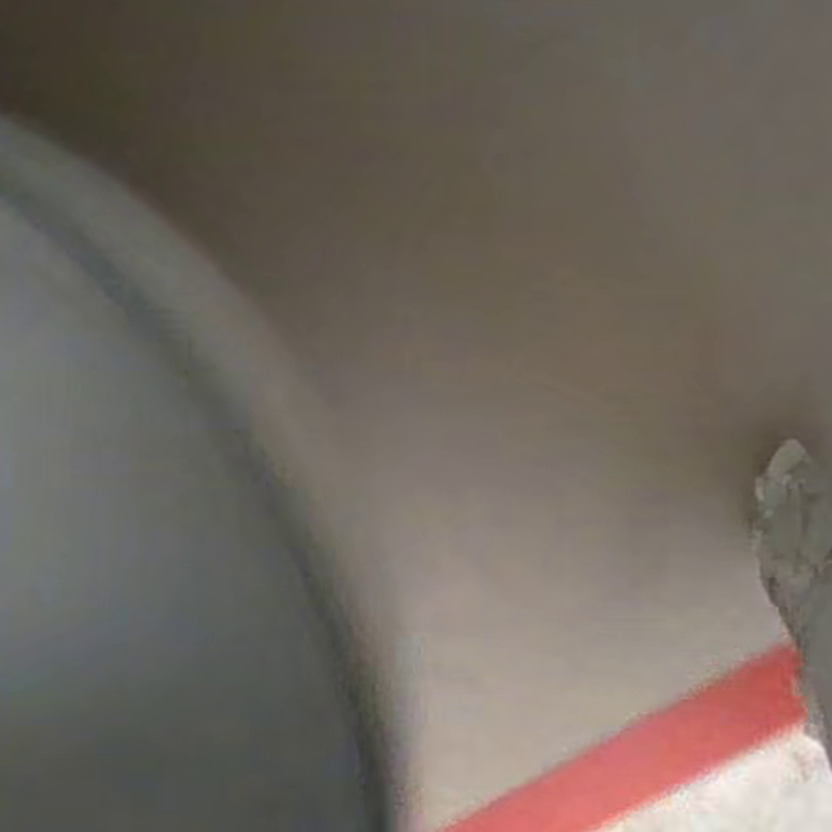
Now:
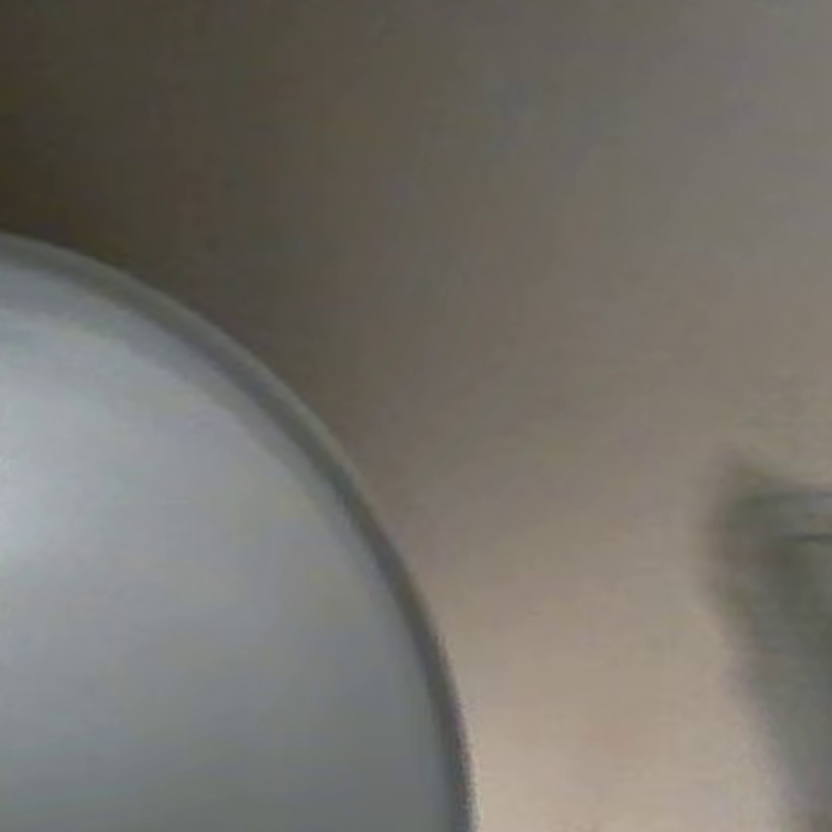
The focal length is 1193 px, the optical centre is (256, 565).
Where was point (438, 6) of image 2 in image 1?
out of view
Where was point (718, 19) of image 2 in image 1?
out of view
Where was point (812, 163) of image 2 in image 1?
out of view
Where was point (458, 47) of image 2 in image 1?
out of view
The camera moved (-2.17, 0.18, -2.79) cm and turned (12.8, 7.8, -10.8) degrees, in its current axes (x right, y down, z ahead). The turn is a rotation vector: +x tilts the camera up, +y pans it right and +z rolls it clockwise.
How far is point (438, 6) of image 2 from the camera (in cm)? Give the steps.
In image 1: out of view, so can't triangulate
Depth: about 16.9 cm
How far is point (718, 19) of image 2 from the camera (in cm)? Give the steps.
In image 1: out of view, so can't triangulate
Depth: about 16.1 cm
